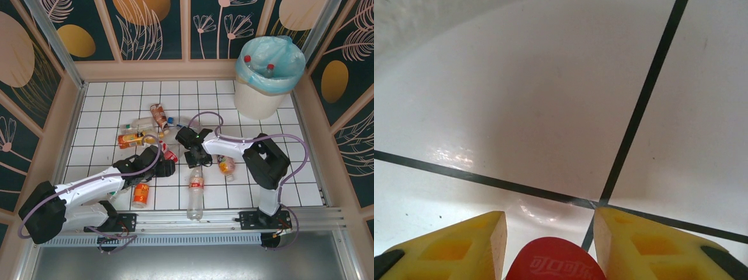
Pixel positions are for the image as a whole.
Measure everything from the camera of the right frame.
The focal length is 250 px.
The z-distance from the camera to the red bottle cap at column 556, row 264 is 7.3 centimetres.
